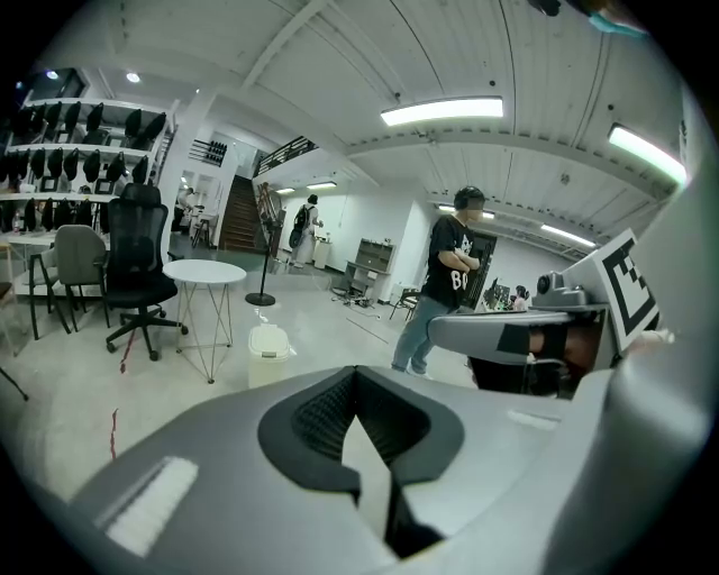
Question: Can you tell how far the round white table at column 206, row 273 is from the camera?
Answer: 74 centimeters

Question: Range to the point at column 389, row 162?
Answer: 288 centimeters

Question: Quick one: the point at column 400, row 162 or the point at column 242, row 384, which is farther out from the camera?
Answer: The point at column 400, row 162

